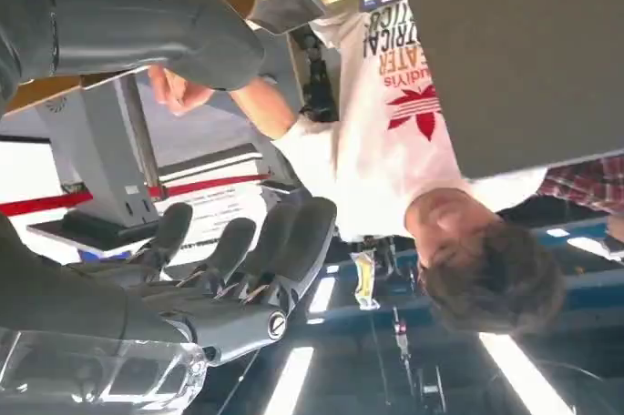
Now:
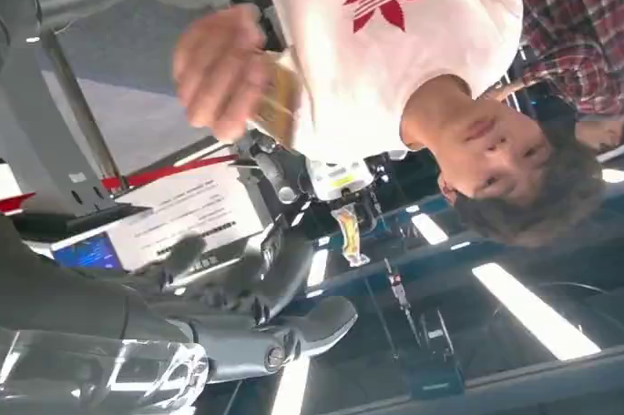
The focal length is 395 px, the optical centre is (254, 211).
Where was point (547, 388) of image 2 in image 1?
out of view
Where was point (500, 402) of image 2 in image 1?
out of view
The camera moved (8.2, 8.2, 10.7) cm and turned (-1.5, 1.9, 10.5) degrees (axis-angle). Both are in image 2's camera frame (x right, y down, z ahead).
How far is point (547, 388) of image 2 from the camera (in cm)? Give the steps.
Same point in image 1: out of view, so can't triangulate
Depth ≈ 209.4 cm
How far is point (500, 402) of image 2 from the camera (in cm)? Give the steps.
Same point in image 1: out of view, so can't triangulate
Depth ≈ 214.5 cm
